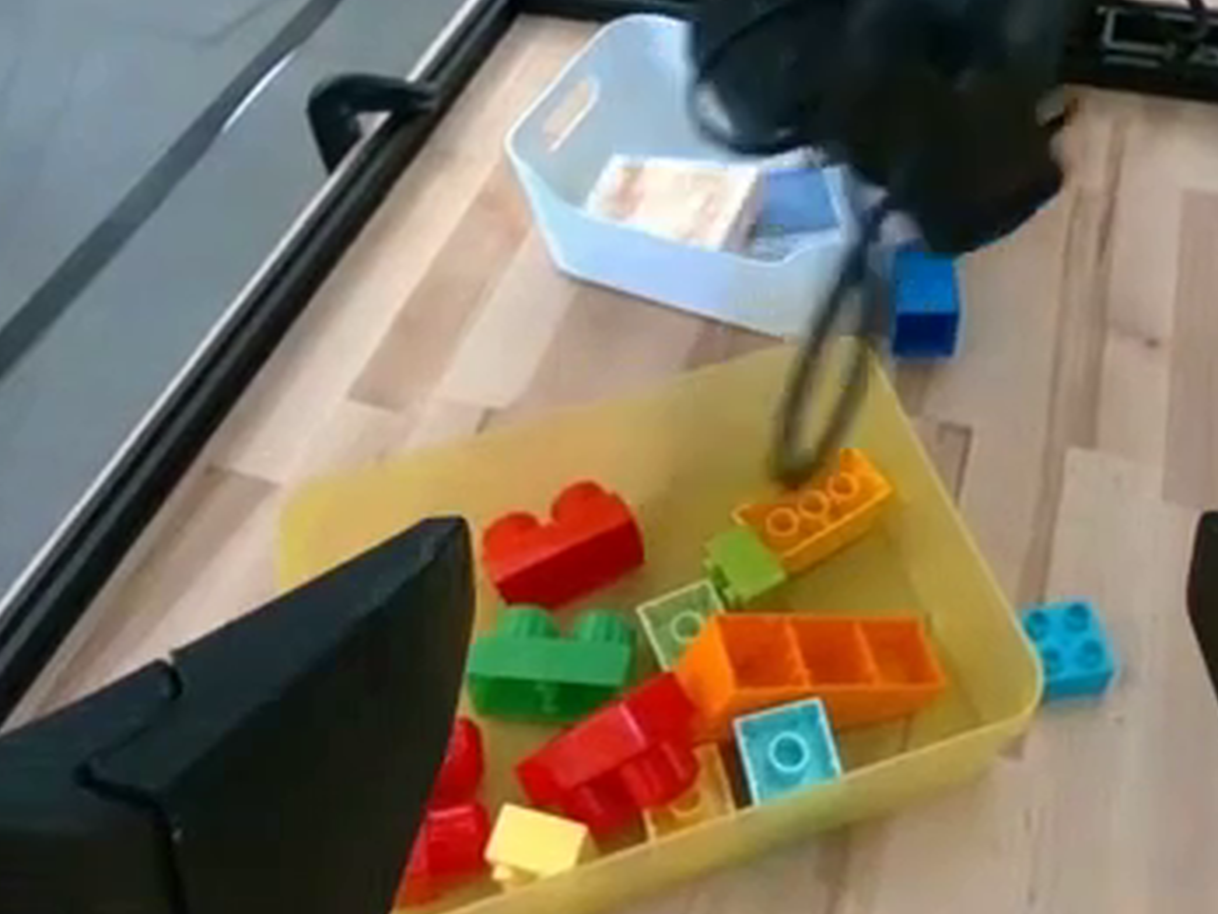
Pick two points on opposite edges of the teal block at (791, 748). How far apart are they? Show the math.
Actual size: about 3.2 cm
Endpoints: (744, 762), (832, 737)
Size in pixels = sqrt((832 - 744)^2 + (762 - 737)^2) = 91 px
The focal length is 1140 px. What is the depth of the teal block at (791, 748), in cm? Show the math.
Depth = focal length * actual size / size in pixels = 1140 * 3.2 / 91 = 40.1 cm
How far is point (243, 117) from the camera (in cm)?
223.8
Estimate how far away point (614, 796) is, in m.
0.400
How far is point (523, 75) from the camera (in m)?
0.749
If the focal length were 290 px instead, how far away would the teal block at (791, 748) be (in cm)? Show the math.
Depth = focal length * actual size / size in pixels = 290 * 3.2 / 91 = 10.2 cm
